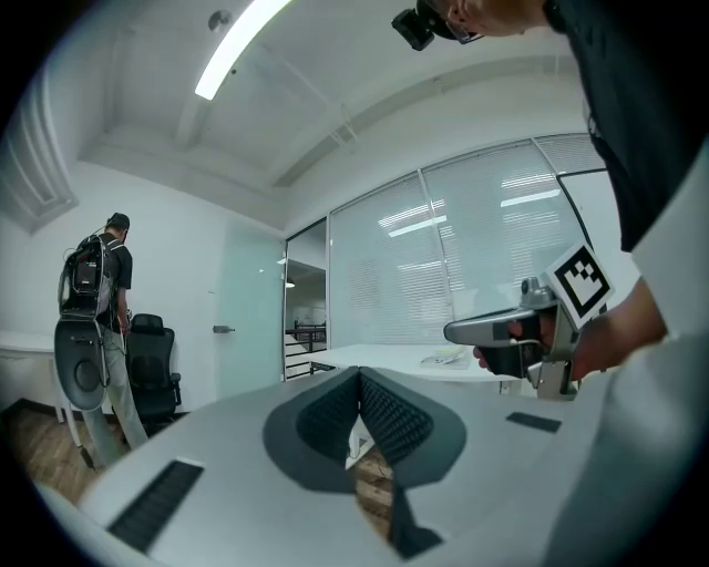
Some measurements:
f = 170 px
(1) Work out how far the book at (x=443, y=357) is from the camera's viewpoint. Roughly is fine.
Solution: ~0.6 m
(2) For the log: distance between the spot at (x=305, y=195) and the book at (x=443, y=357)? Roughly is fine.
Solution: ~2.5 m
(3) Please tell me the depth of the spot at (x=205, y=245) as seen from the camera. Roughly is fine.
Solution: ~1.4 m
